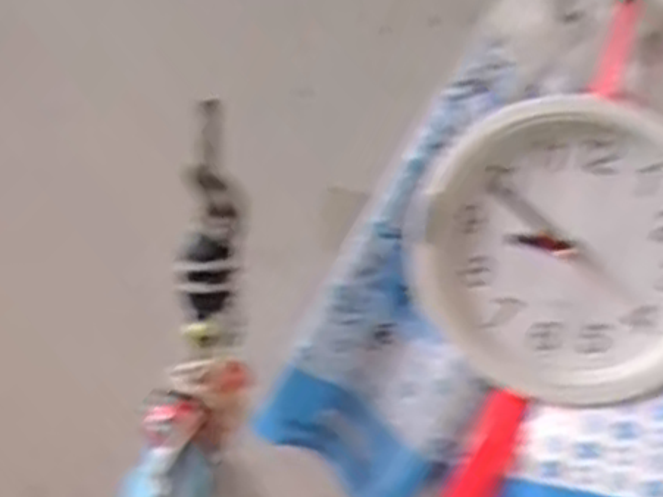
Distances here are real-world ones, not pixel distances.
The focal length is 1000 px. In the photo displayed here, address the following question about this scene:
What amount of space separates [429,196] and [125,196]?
0.370 meters

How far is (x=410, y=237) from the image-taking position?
529mm

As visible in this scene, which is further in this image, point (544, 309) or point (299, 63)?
point (299, 63)

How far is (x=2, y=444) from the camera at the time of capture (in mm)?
898

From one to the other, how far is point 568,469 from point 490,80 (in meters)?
0.214

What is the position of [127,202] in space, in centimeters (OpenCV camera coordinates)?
(-16.7, -3.8, 82.0)

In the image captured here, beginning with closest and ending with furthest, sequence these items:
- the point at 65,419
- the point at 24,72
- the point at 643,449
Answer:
the point at 643,449 → the point at 24,72 → the point at 65,419

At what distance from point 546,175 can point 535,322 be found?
79 mm

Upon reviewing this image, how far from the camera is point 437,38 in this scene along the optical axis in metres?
0.699

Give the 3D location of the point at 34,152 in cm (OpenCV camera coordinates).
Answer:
(-19.3, -6.3, 65.2)

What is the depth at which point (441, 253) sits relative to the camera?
0.529 metres

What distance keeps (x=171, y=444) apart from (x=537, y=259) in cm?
20.8

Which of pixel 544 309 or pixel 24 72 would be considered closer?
pixel 544 309

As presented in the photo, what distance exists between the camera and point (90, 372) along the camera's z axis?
917mm

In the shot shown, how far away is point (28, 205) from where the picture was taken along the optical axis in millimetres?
692

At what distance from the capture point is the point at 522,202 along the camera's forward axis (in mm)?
517

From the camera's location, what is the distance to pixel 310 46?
621mm

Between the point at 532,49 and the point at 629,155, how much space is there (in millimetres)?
88

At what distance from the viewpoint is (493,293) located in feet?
1.740

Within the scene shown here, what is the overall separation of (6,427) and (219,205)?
1.596 feet

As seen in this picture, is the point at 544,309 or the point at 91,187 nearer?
the point at 544,309

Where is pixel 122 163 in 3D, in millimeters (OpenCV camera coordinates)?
(-164, -66, 785)

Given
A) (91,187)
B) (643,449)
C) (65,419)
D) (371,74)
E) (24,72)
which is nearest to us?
(643,449)
